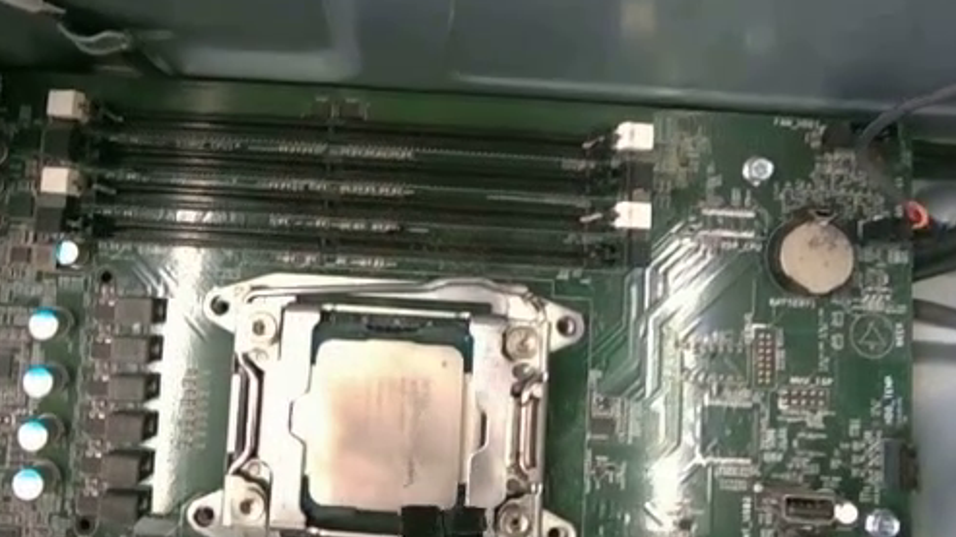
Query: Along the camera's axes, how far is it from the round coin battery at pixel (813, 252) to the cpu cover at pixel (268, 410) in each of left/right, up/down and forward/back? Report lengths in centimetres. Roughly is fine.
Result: left by 15, then down by 4, then back by 0
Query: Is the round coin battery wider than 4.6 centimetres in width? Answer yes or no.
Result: No.
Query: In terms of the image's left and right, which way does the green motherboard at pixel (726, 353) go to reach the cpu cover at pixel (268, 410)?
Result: left
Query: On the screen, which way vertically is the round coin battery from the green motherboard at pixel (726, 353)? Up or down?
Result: up
